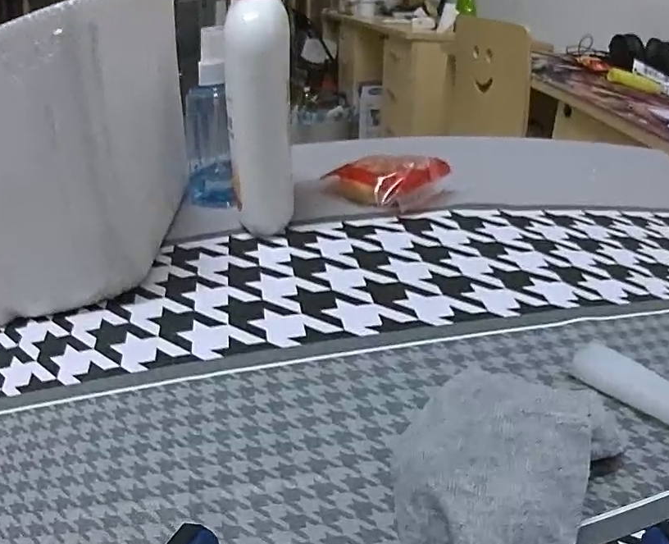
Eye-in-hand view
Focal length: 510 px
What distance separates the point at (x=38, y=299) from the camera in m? 0.253 metres, roughly.
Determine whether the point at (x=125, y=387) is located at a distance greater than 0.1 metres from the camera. yes
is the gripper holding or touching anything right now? it doesn't look like it's holding anything, though only the dark blue tips show at the bottom edge.
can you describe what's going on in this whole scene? it's a table with a black, white and grey houndstooth cover, with a crumpled grey cloth and a white cylindrical thing near the front. further back there's a big whitish object, a white bottle, a clear blue bottle and a red and clear packet. behind the table is a cluttered room with wooden desks and a chair that has a smiley face cut into its back.
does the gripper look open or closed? it looks open, with dark blue tips showing far apart along the bottom edge.
